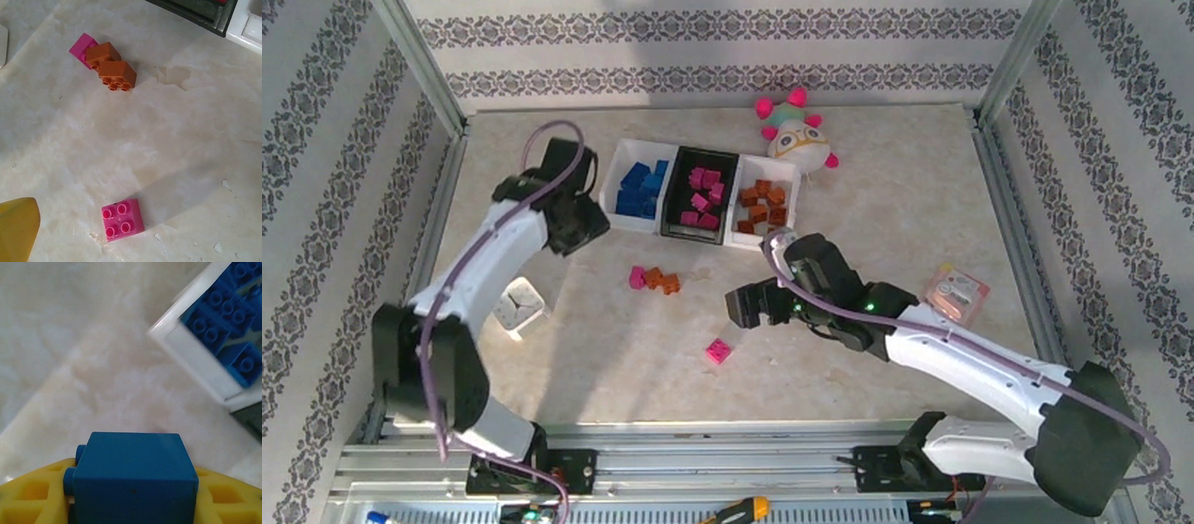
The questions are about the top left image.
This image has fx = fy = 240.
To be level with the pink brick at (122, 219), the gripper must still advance 88 mm.
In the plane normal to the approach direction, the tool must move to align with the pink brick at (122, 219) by 28 mm to the left and 107 mm down.
